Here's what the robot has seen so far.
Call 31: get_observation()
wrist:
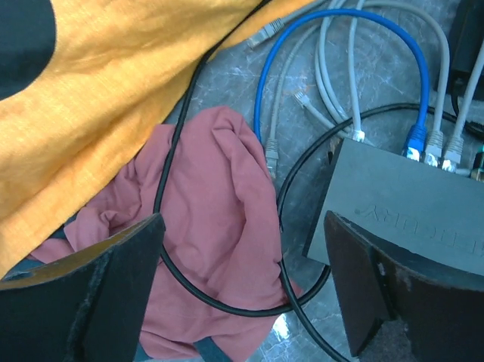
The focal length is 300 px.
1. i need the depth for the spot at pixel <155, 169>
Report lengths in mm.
The camera is 291 millimetres from the spot at pixel <155, 169>.
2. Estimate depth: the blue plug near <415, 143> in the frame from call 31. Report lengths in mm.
Somewhere near 241 millimetres.
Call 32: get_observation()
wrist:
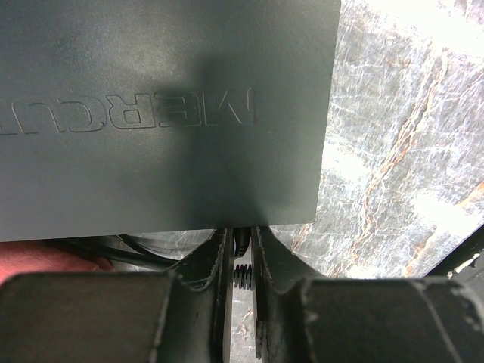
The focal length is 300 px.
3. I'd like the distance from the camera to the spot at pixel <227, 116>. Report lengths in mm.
That's 109 millimetres.
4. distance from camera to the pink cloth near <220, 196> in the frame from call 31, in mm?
I'd estimate 275 millimetres.
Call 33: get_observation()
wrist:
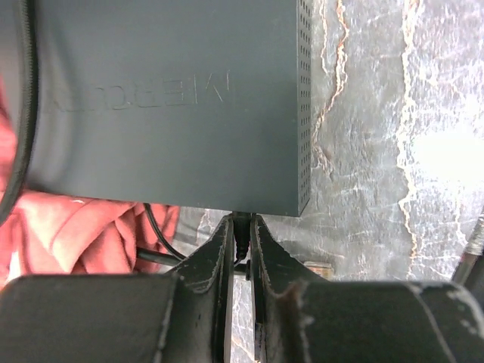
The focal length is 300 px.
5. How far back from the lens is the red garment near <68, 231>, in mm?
Looks like 156 millimetres.
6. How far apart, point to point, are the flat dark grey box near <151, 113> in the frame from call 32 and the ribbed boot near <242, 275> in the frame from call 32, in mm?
About 99 millimetres.
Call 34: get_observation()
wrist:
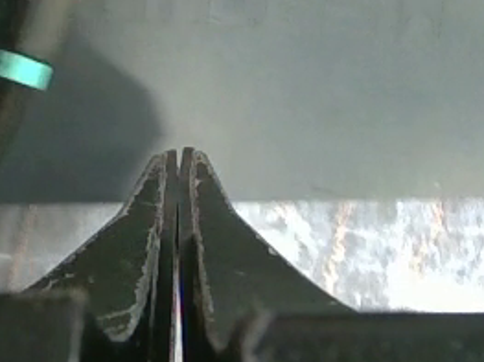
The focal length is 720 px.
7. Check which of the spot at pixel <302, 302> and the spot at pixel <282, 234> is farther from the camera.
Looks like the spot at pixel <282, 234>.
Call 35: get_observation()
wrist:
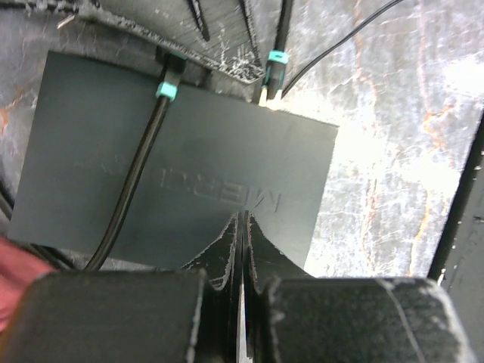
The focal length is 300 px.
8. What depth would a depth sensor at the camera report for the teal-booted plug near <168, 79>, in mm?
Approximately 144 millimetres.
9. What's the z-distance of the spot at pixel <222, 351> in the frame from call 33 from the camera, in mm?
I'd estimate 65 millimetres.
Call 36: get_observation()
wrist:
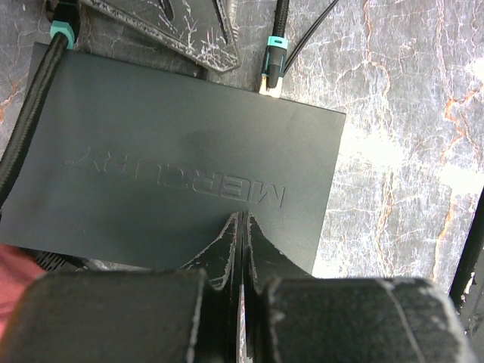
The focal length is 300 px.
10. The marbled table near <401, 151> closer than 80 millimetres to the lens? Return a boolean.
false
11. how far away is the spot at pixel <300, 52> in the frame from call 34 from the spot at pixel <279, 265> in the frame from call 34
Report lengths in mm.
Straight line: 92 millimetres.
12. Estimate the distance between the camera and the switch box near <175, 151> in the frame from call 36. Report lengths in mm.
About 149 millimetres from the camera.
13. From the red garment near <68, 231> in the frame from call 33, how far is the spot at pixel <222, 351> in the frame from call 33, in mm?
approx 127 millimetres
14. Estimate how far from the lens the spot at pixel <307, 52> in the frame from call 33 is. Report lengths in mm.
115 millimetres from the camera.
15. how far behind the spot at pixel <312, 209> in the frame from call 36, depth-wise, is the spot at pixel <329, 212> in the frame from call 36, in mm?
Estimated 29 millimetres.
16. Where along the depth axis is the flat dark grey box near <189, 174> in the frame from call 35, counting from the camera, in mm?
Roughly 160 millimetres.
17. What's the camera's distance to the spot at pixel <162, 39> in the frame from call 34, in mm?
Looks like 164 millimetres.
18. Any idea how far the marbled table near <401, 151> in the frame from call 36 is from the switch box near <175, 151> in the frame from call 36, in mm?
I get 139 millimetres.
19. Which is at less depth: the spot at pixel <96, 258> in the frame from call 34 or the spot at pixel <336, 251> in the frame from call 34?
The spot at pixel <96, 258> in the frame from call 34, I think.
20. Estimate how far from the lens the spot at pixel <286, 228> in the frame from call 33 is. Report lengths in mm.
The depth is 154 millimetres.
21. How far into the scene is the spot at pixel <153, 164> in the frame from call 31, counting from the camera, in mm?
292 millimetres from the camera.
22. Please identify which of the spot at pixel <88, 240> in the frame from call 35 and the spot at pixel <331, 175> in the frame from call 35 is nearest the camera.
The spot at pixel <88, 240> in the frame from call 35, it seems.
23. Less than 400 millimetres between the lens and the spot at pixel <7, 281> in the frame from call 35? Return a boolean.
true
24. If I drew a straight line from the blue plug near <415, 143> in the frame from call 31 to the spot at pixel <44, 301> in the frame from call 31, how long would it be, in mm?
Around 261 millimetres.
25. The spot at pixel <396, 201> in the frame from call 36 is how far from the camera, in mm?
Its depth is about 188 millimetres.
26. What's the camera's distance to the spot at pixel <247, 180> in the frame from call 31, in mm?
It's about 261 millimetres away.
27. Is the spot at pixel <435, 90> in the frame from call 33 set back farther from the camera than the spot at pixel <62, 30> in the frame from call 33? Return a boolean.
false
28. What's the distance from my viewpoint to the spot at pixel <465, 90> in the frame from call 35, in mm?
Somewhere near 211 millimetres.
